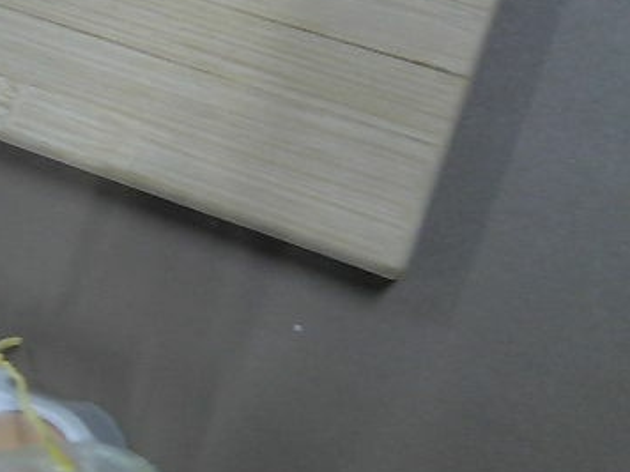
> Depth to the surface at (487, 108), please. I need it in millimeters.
270 mm from the camera.
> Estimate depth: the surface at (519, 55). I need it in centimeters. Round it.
27 cm, roughly.
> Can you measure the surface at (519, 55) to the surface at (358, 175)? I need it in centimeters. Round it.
That's roughly 7 cm.
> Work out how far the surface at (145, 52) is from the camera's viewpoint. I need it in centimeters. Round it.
The depth is 27 cm.
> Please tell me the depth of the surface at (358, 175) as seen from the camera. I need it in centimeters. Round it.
26 cm.
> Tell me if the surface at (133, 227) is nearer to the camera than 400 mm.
Yes
